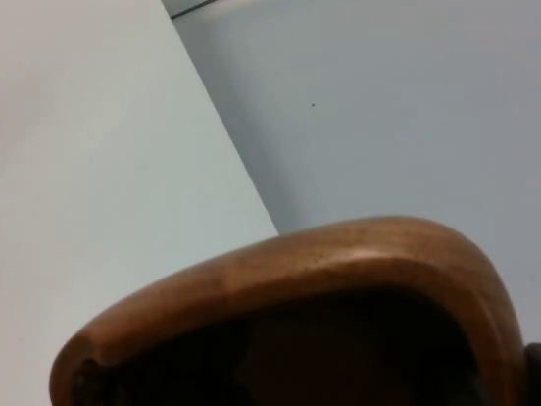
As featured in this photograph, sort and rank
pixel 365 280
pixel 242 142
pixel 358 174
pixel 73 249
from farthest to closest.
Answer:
pixel 242 142, pixel 358 174, pixel 73 249, pixel 365 280

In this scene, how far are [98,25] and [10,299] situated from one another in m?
0.21

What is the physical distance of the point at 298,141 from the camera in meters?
0.56

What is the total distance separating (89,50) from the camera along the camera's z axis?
438 millimetres

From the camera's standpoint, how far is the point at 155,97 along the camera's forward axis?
19.06 inches

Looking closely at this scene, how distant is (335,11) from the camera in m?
0.47

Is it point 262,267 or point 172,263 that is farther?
point 172,263

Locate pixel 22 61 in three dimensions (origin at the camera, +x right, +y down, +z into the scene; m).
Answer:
(-0.162, -0.092, 0.393)

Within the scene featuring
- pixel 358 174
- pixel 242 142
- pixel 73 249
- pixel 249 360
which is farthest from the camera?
pixel 242 142

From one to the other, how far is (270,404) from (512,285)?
469mm

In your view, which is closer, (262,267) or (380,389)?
(262,267)

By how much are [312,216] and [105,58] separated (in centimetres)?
25.8

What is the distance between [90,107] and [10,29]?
7.1cm

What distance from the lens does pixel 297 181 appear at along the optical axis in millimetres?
588

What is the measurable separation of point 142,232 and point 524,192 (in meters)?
0.30

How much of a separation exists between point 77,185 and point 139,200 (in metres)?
0.06

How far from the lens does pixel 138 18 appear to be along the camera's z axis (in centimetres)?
47.9

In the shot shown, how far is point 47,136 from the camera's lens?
0.40 m

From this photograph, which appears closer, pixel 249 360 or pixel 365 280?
pixel 365 280

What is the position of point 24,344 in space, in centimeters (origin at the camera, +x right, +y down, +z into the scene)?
(-15.4, 8.9, 37.1)

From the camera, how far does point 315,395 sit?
122mm

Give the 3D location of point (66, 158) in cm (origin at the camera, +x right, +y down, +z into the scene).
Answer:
(-14.0, -3.1, 41.1)

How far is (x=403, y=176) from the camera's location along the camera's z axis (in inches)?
20.71
